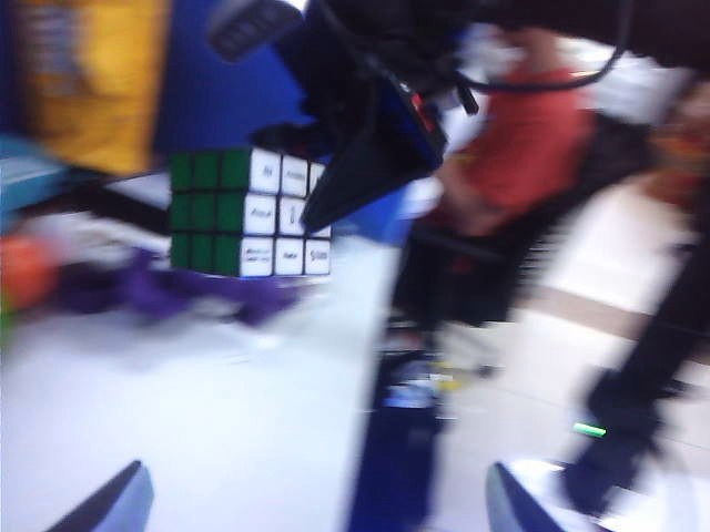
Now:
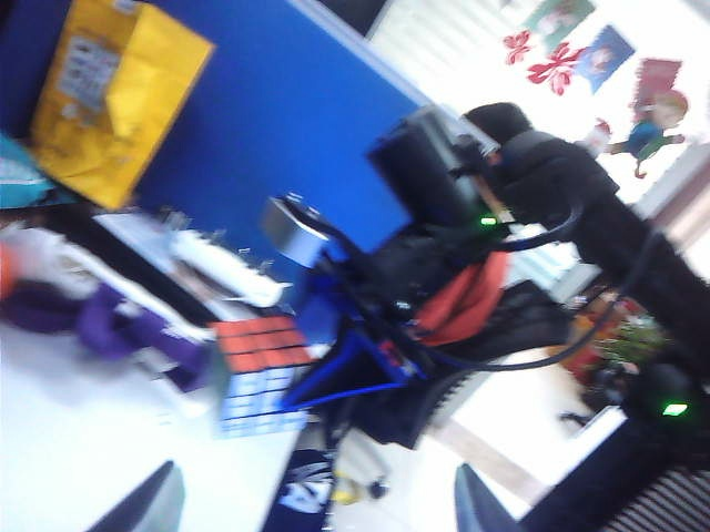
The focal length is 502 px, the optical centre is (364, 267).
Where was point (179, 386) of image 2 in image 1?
[250, 324]
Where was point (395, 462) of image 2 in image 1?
[500, 342]
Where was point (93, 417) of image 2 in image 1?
[169, 374]
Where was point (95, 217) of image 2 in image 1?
[108, 185]
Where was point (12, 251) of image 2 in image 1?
[37, 241]
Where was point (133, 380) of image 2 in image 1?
[198, 331]
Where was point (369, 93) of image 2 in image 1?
out of view
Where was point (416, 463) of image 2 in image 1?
[522, 338]
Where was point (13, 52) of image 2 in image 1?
out of view
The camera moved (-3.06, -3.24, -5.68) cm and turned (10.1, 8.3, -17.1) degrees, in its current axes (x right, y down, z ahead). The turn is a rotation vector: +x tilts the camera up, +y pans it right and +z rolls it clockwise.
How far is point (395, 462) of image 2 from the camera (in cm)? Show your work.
Same point in image 1: (500, 342)
Lens distortion: small
With the camera's turn undone = (500, 342) rotated by (-10.1, -8.3, 17.1) degrees = (388, 459)
Shift in x = 388 - 395 = -7 px, too small to triangulate
Depth by eye ≈ 215.3 cm
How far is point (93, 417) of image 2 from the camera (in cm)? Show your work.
Same point in image 1: (169, 374)
Lens distortion: small
With the camera's turn undone = (169, 374) rotated by (-10.1, -8.3, 17.1) degrees = (28, 399)
Shift in x = 28 - 93 = -65 px
Pixels from centre = 28 - 364 = -336 px
Depth = (focal length × move right - pixels from centre × move ahead) / shift = (502 × (-3.06) - (-336) × (-5.68)) / (-65) = (-1536.12 - 1908.48) / (-65) = -3444.6 / (-65) = 53.0 cm
